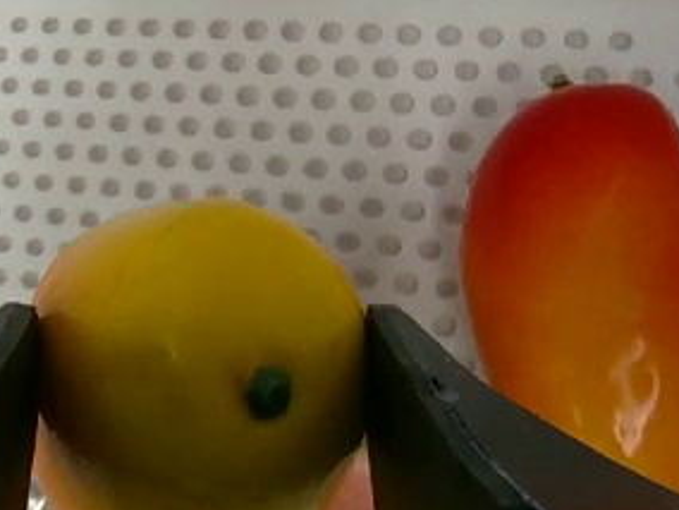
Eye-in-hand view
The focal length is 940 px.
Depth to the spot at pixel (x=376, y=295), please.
276 mm
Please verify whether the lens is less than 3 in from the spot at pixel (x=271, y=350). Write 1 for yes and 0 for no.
0
